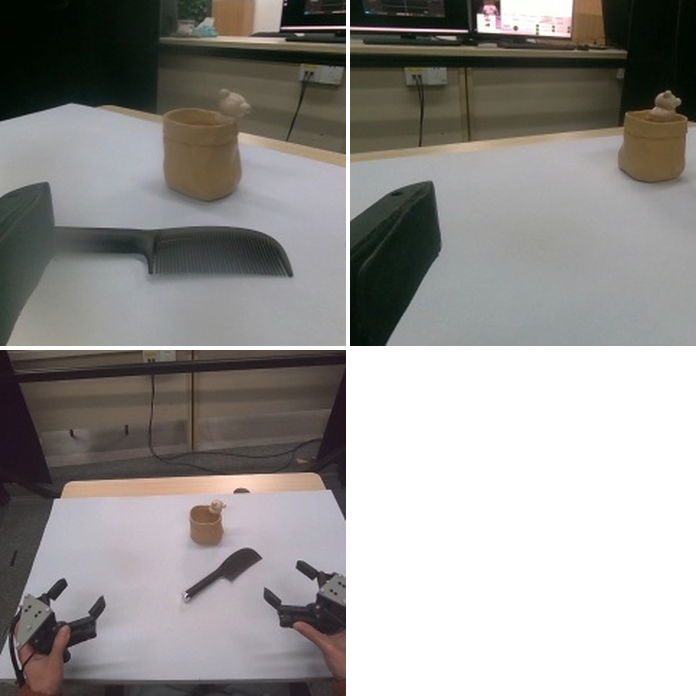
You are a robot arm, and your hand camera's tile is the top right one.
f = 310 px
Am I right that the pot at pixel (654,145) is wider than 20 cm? No
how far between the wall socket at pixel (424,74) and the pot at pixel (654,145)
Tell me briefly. Roughly 123.9 cm.
